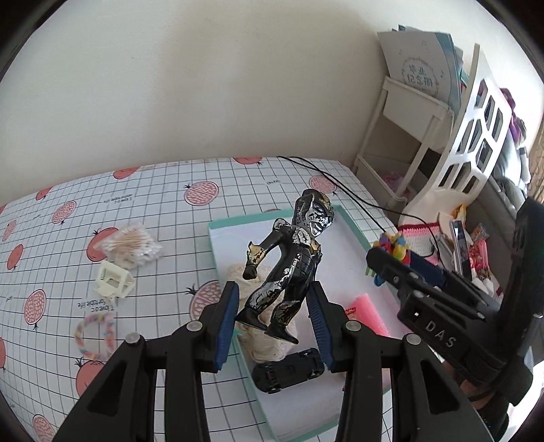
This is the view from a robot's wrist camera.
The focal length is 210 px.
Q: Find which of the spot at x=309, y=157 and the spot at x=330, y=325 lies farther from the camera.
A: The spot at x=309, y=157.
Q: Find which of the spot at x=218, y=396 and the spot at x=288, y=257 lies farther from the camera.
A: The spot at x=218, y=396.
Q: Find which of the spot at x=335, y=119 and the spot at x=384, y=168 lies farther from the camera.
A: The spot at x=384, y=168.
